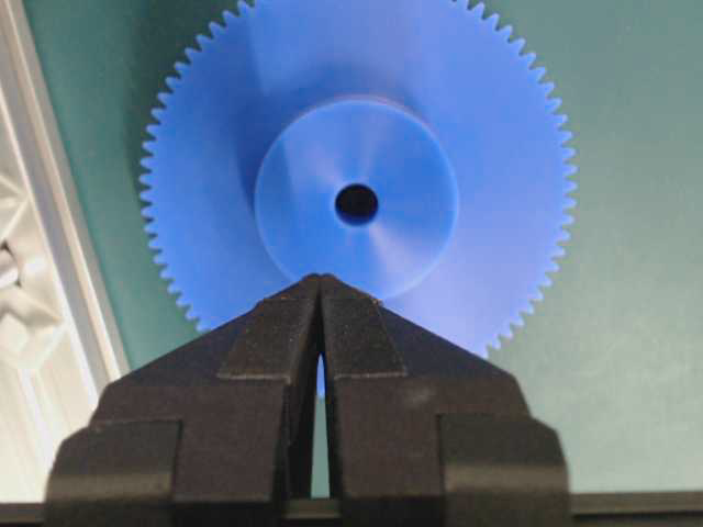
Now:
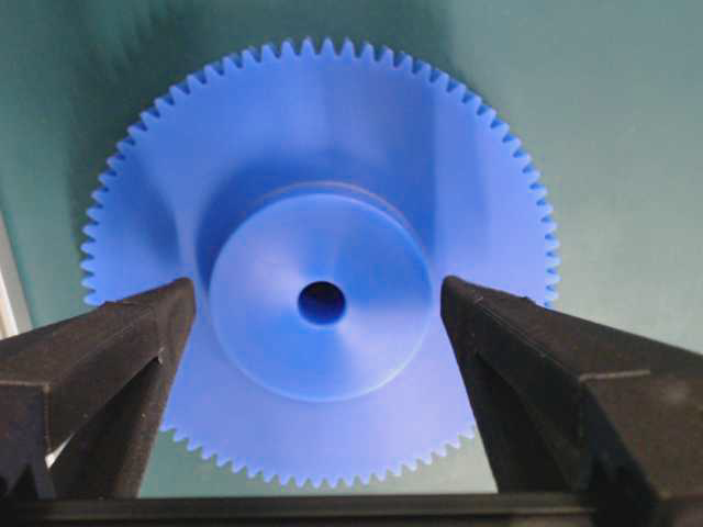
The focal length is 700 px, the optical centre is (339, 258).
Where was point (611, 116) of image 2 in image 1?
[606, 20]
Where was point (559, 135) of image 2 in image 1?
[560, 42]
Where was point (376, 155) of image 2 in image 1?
[393, 64]
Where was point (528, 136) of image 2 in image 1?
[532, 46]
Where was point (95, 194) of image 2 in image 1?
[149, 127]
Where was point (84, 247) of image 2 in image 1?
[141, 180]
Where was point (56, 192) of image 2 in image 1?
[114, 141]
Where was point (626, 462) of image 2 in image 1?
on the gripper
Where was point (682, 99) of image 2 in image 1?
out of view
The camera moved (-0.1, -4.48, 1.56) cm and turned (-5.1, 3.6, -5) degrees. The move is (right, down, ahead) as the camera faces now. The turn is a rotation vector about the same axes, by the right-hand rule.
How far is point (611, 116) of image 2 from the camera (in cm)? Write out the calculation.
Match in image 1: (606, 20)
Lens distortion: small
With the camera's turn undone = (606, 20) rotated by (5.1, -3.6, 5) degrees = (587, -22)
Parallax in y = -22 - 116 = -138 px
Pixels from centre = -22 - 258 = -280 px
Depth = (focal length × move down - pixels from centre × move ahead) / parallax = (700 × (-4.48) - (-280) × 1.56) / (-138) = (-3136 - (-436.8)) / (-138) = -2699.2 / (-138) = 19.6 cm
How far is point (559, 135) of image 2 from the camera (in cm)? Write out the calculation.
Match in image 1: (560, 42)
Lens distortion: small
With the camera's turn undone = (560, 42) rotated by (5.1, -3.6, 5) degrees = (539, -5)
Parallax in y = -5 - 135 = -140 px
Pixels from centre = -5 - 258 = -263 px
Depth = (focal length × move down - pixels from centre × move ahead) / parallax = (700 × (-4.48) - (-263) × 1.56) / (-140) = (-3136 - (-410.28)) / (-140) = -2725.72 / (-140) = 19.5 cm
